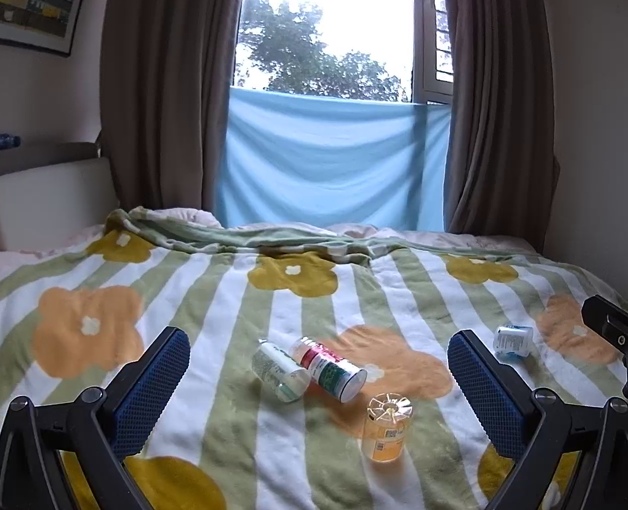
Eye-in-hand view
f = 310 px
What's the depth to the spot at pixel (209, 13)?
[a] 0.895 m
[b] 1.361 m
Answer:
[a]
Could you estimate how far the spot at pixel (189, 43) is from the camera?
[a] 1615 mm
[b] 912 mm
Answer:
[b]
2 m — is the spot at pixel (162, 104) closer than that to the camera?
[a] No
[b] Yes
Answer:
[b]
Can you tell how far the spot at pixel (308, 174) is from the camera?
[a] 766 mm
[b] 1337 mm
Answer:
[b]
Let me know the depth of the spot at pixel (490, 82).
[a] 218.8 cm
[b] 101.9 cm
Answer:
[b]
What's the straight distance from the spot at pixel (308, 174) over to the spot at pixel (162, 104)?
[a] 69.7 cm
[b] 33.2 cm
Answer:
[a]
